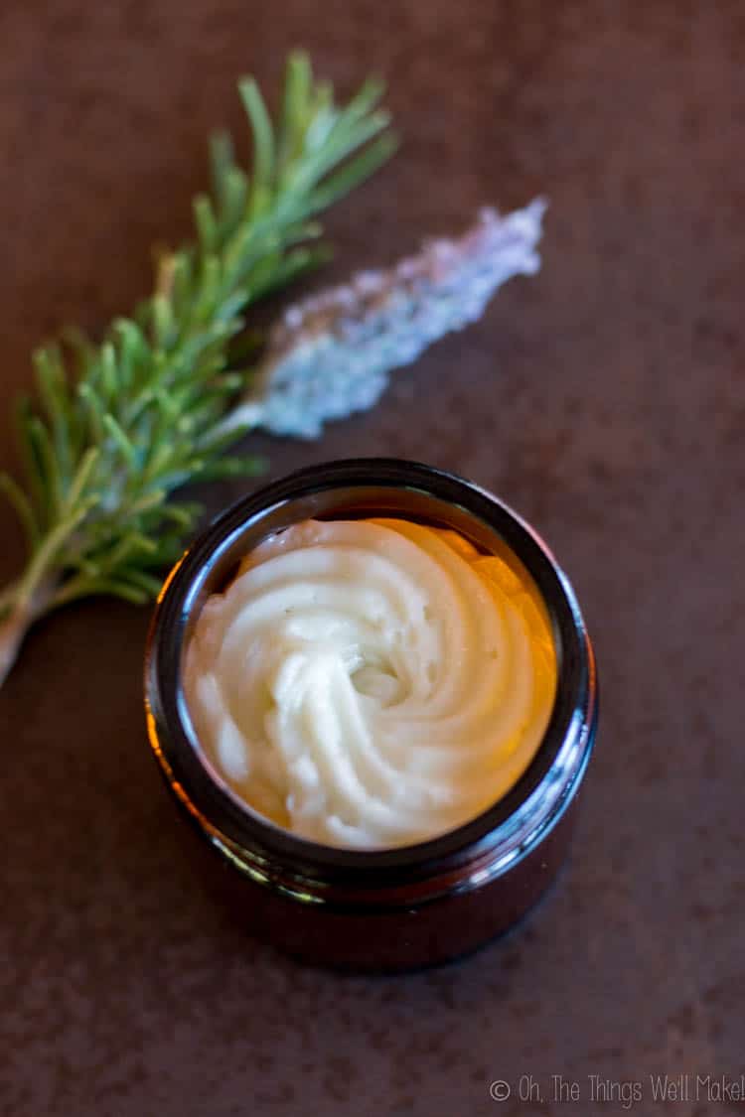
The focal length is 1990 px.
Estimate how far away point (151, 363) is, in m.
0.278
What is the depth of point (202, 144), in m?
0.311
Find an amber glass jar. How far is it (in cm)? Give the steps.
Position in the image: (400, 878)
Opposite edges: (333, 463), (404, 967)
Apparent size = sqrt((404 - 333)^2 + (967 - 463)^2) = 509 px
Real size ≈ 6.1 cm
Depth = focal length * real size / apparent size = 1990 * 6.1 / 509 = 23.8 cm
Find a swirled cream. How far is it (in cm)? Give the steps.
Position in the image: (372, 680)
Opposite edges: (185, 687), (553, 673)
Apparent size = sqrt((553 - 185)^2 + (687 - 673)^2) = 368 px
Real size ≈ 4.5 cm
Depth = focal length * real size / apparent size = 1990 * 4.5 / 368 = 24.3 cm
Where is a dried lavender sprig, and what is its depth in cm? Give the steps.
Position in the image: (380, 324)
Opposite edges: (226, 427), (544, 210)
Apparent size = sqrt((544 - 226)^2 + (427 - 210)^2) = 385 px
Real size ≈ 5.4 cm
Depth = focal length * real size / apparent size = 1990 * 5.4 / 385 = 27.9 cm
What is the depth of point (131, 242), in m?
0.304
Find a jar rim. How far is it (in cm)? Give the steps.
Position in the image: (396, 859)
Opposite edges: (145, 664), (594, 715)
Apparent size = sqrt((594 - 145)^2 + (715 - 664)^2) = 452 px
Real size ≈ 5.4 cm
Depth = focal length * real size / apparent size = 1990 * 5.4 / 452 = 23.8 cm
